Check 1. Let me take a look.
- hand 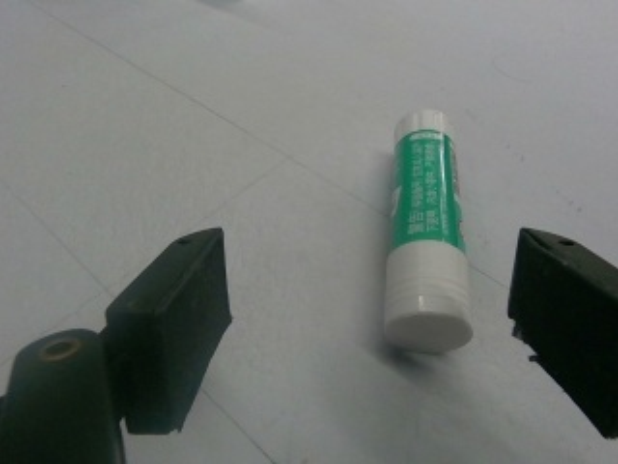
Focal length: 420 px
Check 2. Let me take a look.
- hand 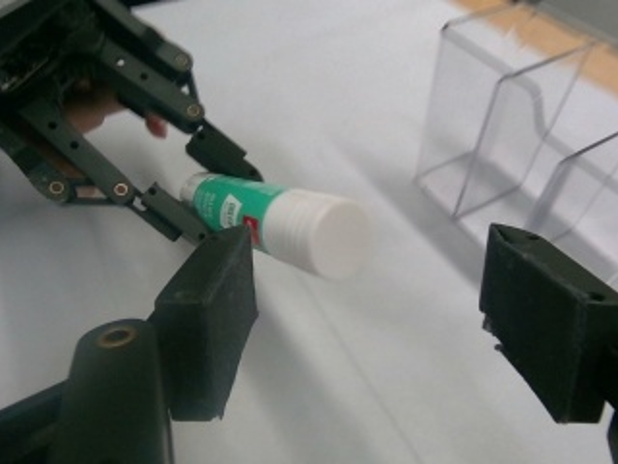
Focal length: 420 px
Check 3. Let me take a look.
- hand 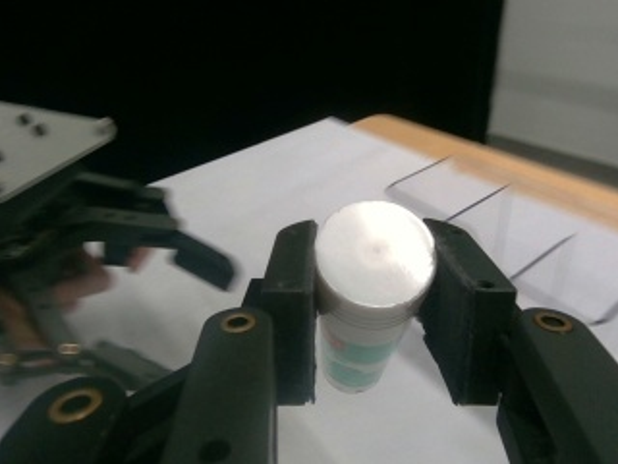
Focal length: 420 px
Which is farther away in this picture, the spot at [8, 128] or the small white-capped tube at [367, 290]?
the spot at [8, 128]

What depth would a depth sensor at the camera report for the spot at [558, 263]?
approximately 20.4 cm

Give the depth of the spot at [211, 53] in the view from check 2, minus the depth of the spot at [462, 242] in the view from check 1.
25.2 cm

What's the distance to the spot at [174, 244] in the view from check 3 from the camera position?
approximately 23.9 cm

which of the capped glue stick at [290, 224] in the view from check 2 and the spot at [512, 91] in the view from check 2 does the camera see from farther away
the spot at [512, 91] in the view from check 2

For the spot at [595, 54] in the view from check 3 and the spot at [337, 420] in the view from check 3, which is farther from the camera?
the spot at [595, 54] in the view from check 3

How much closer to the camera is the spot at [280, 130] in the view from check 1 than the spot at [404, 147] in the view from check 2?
9.5 cm

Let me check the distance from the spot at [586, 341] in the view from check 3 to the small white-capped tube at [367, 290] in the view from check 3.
approximately 3.9 cm

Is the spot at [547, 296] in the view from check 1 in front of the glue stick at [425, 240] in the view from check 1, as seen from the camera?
yep

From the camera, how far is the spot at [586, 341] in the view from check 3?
approximately 6.4 cm

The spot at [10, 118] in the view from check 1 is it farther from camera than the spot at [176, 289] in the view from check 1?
yep

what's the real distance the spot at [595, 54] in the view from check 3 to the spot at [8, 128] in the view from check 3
approximately 185.0 cm

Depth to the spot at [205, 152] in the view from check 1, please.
approximately 19.7 cm

